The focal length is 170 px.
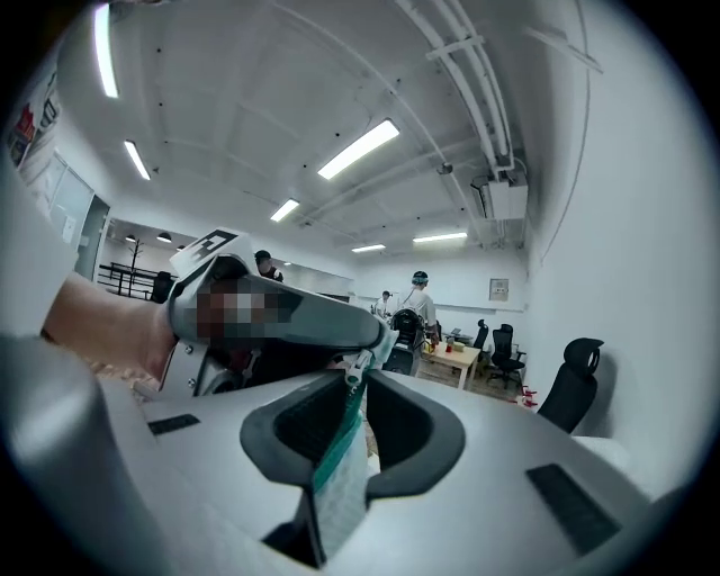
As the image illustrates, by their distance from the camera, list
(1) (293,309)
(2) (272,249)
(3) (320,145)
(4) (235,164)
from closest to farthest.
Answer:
(1) (293,309) → (3) (320,145) → (4) (235,164) → (2) (272,249)

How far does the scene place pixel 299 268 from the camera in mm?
5899

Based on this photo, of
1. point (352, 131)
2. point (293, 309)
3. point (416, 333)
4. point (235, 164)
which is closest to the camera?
point (293, 309)

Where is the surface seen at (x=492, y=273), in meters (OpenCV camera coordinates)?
(3.457, -0.274, 3.650)

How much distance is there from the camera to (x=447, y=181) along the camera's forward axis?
254.9cm

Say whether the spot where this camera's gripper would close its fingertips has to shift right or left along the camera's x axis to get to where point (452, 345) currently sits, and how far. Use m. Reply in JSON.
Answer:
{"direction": "right", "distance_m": 1.299}

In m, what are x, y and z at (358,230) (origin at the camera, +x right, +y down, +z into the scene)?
(0.071, -1.706, 5.164)

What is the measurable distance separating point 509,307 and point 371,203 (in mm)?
4143

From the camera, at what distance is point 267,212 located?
4.558 m

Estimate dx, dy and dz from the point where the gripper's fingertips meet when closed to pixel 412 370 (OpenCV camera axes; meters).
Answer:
(0.627, 0.896, 1.605)

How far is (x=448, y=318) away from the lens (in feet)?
14.329

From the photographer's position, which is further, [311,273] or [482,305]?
[311,273]

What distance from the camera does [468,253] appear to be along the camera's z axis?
4122 mm

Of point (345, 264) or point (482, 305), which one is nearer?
point (482, 305)

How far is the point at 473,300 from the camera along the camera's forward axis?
3.935m

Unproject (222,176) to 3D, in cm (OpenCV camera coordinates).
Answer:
(-331.5, -269.7, 314.0)

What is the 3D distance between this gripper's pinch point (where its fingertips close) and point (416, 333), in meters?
1.739

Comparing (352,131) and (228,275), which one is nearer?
(228,275)

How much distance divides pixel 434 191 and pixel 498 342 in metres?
3.225

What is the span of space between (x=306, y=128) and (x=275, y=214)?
1.920 meters

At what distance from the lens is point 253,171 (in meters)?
3.091

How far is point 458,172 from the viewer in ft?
7.237

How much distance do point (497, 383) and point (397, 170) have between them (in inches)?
169.82

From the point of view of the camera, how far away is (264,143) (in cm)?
235.8

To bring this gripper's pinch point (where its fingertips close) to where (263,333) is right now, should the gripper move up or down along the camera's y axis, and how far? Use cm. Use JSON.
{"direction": "up", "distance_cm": 2.3}

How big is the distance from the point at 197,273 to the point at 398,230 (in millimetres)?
4845

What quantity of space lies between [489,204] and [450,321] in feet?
10.592
